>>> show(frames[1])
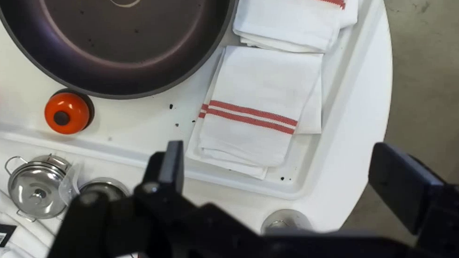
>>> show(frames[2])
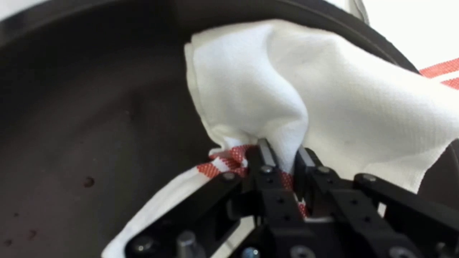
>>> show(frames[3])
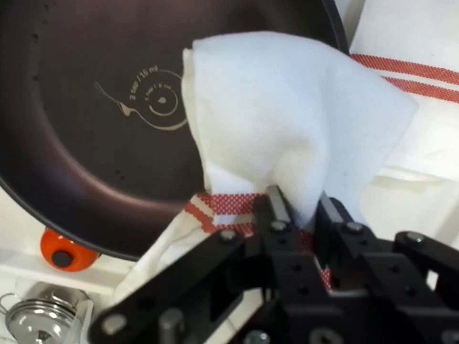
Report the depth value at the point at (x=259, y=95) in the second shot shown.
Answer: 14 cm
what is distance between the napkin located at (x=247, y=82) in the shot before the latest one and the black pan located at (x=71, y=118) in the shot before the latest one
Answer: 10 cm
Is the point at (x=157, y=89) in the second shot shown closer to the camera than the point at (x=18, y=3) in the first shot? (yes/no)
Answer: Yes
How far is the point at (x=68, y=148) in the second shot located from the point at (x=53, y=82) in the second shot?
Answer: 4 cm
